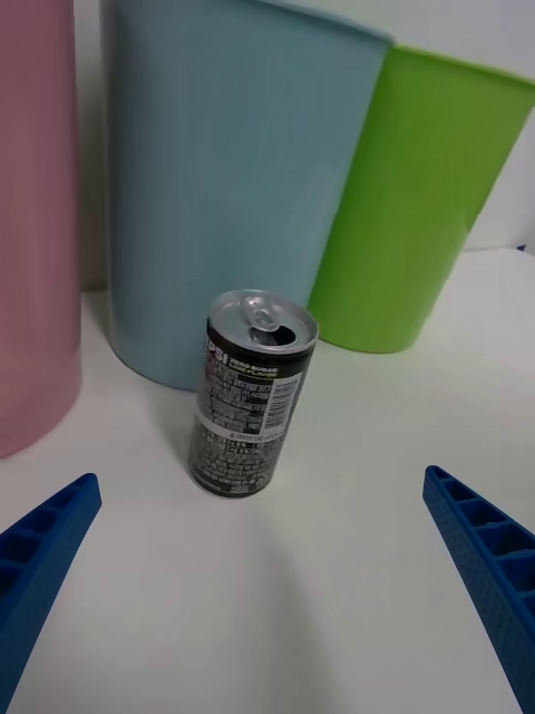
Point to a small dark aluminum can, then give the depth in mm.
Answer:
(251,394), 197 mm

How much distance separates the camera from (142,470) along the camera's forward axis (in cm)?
24.7

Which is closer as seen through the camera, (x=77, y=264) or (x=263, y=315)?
(x=263, y=315)

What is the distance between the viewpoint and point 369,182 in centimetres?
31.1

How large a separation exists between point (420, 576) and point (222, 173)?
0.23 m

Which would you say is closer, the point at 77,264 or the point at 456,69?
the point at 77,264

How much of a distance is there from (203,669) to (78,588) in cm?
6.3

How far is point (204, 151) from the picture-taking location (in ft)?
0.71

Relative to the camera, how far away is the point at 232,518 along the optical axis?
230 mm

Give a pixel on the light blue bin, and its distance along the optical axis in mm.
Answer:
[233,189], 228 mm

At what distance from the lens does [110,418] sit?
27.4cm

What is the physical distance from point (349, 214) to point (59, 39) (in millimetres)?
217

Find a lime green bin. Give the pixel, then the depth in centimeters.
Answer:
(424,201), 31.4 centimeters

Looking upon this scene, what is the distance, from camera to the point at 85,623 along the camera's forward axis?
176 millimetres

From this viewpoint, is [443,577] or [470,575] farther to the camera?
[443,577]

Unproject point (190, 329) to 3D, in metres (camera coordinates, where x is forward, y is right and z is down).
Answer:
(0.280, -0.048, -0.019)

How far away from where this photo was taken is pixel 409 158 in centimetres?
29.8

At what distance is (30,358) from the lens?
216 millimetres

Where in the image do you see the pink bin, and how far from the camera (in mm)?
[33,224], 185 mm

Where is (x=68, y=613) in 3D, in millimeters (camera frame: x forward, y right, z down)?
(178, -81, 104)

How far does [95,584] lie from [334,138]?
245 millimetres
